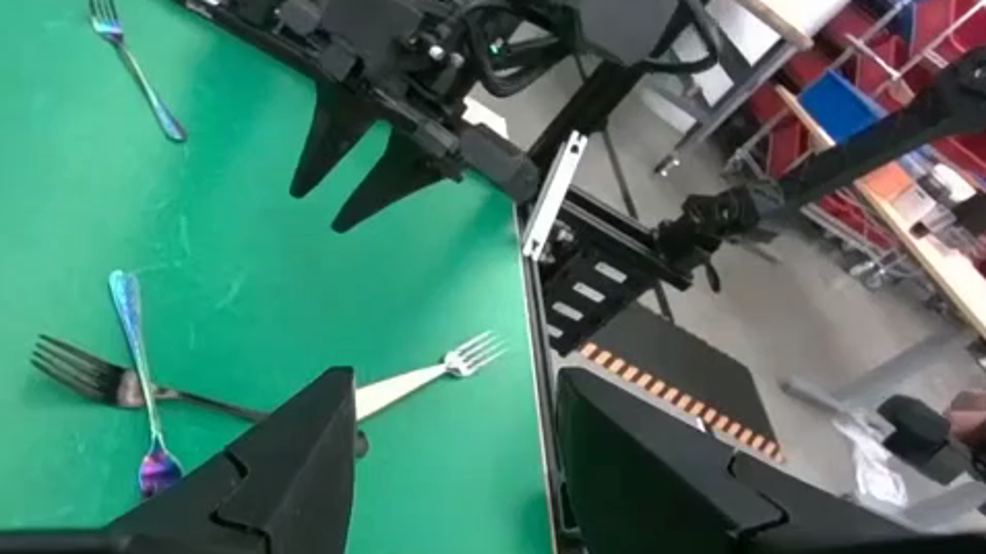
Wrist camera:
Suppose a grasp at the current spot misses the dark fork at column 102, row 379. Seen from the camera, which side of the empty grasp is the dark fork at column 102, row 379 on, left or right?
left
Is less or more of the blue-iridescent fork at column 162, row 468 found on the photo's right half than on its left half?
less
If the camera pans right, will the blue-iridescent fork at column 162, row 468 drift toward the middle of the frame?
no
